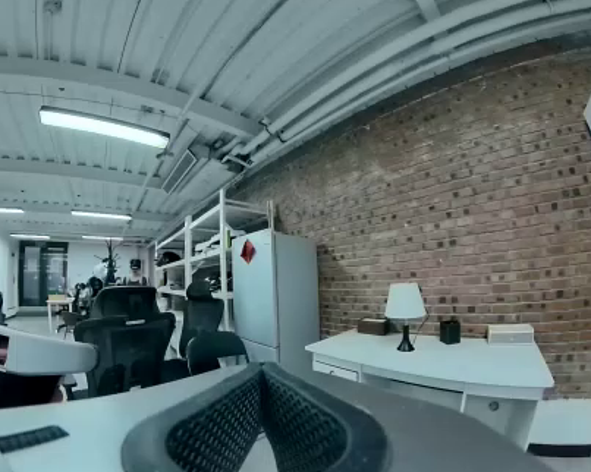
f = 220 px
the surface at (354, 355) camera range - 3.6 feet
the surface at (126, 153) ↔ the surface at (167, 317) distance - 8.9 feet
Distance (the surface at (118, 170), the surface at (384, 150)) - 11.9 feet
